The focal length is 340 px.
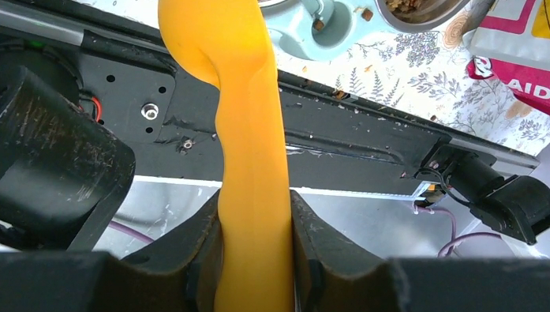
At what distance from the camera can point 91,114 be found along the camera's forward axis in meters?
0.263

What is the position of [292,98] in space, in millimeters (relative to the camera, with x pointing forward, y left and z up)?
(350, -18, 59)

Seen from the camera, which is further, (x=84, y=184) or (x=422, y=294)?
(x=84, y=184)

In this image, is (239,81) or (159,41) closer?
(239,81)

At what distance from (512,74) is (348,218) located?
29.2 centimetres

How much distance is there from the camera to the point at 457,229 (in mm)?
775

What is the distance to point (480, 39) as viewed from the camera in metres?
0.382

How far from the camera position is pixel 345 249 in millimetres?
79

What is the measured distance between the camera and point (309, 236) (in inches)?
3.55

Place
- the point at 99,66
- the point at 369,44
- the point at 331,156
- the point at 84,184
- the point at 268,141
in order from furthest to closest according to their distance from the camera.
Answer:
the point at 331,156 → the point at 369,44 → the point at 99,66 → the point at 84,184 → the point at 268,141

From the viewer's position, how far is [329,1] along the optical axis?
24.8 cm

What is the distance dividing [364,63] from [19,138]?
12.62 inches

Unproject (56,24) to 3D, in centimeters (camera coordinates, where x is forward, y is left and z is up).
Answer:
(22.2, 14.9, 8.9)

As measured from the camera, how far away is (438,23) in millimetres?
300

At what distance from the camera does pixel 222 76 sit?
11.3 centimetres

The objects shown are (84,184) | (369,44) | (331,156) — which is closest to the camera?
(84,184)

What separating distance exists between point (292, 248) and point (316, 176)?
0.341 meters

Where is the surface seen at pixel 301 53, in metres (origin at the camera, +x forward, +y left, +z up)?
(0.266, -0.020, 0.081)

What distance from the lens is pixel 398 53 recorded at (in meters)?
0.376

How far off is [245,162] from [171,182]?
0.262 meters

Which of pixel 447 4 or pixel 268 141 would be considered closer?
pixel 268 141

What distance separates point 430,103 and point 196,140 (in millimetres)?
317

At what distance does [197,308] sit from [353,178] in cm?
43.2
